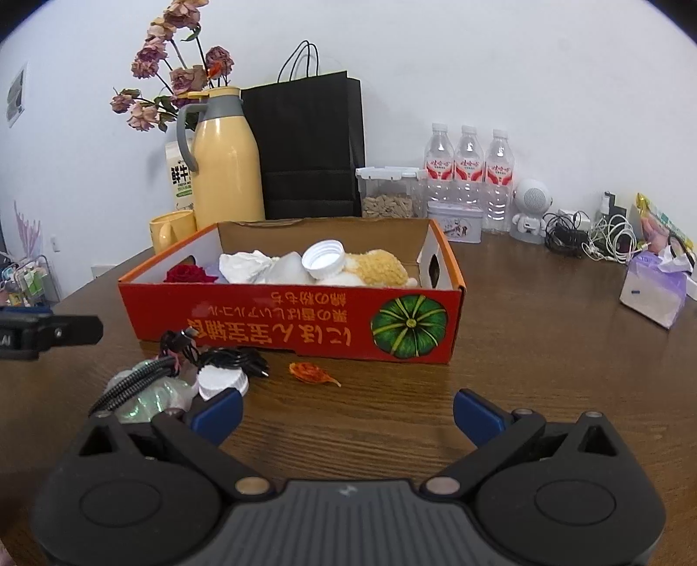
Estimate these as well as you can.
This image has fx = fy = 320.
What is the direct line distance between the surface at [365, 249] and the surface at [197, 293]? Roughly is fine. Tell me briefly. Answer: Roughly 26 cm.
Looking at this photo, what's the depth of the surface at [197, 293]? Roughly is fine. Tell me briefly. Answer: Around 26 cm.
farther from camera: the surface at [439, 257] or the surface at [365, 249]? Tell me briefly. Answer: The surface at [365, 249].
